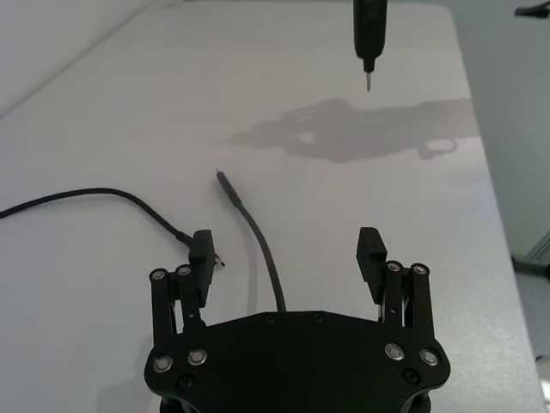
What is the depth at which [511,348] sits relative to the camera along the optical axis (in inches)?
7.47

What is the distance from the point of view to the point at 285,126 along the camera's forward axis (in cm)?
33.3

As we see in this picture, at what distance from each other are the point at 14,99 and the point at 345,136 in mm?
380

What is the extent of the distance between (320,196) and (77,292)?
0.183 metres

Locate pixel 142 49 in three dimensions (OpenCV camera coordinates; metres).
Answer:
(-0.191, -0.229, 0.485)

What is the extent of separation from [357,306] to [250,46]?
0.395 meters

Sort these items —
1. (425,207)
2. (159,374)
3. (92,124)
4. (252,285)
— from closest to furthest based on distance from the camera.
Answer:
1. (159,374)
2. (252,285)
3. (425,207)
4. (92,124)

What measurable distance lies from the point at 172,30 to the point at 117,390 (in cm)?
51.9

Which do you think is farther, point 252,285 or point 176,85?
point 176,85

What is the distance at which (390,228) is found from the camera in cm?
24.6

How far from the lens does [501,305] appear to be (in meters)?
0.206

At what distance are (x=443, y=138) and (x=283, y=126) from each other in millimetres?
149

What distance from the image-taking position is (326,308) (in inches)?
8.07

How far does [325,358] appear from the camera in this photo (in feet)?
0.329

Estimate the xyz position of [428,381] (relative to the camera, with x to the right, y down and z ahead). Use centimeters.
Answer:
(4.3, 4.8, 9.3)

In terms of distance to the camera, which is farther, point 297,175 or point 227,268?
point 297,175

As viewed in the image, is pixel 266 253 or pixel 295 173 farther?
pixel 295 173

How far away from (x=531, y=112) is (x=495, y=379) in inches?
35.46

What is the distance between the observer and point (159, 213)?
0.863ft

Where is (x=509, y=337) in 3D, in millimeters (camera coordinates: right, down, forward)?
(136, 75, 194)

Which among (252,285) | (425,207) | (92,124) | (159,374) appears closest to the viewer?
(159,374)

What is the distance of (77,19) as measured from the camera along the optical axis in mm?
474

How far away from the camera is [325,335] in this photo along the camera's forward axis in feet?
0.352
